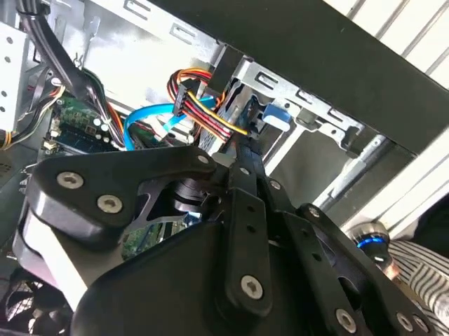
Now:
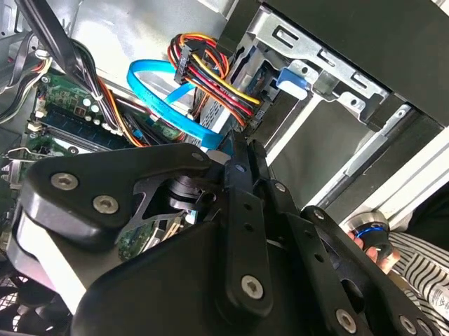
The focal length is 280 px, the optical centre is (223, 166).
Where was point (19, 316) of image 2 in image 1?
[34, 319]
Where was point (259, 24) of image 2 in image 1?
[243, 71]
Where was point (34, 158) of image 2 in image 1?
hidden
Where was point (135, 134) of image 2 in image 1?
hidden
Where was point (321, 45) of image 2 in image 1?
[298, 87]
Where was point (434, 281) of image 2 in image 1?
[440, 291]
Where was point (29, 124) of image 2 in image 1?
[45, 142]
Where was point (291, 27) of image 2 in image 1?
[271, 73]
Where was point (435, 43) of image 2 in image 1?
[400, 84]
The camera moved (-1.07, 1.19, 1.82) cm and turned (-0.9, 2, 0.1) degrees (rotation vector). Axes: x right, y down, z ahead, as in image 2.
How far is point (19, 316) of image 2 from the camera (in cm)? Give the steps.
Same point in image 1: (34, 319)
Lens distortion: small
Without the rotation = (34, 319) rotated by (0.9, -2, -0.1) degrees = (21, 317)
Disparity in x = 21 − 19 = 2 px, too small to triangulate
Depth by eye ≈ 29.5 cm
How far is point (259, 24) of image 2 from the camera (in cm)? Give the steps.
Same point in image 1: (243, 71)
Lens distortion: small
Without the rotation = (243, 71) rotated by (0.9, -2, -0.1) degrees = (233, 66)
Disparity in y = 66 − 24 = 42 px
Pixels from centre = 66 − 166 = -100 px
Depth = (focal length × move down − pixels from centre × move ahead) / disparity = (280 × 1.19 − (-100) × 1.82) / 42 = (333.2 − (-182)) / 42 = 515.2 / 42 = 12.3 cm
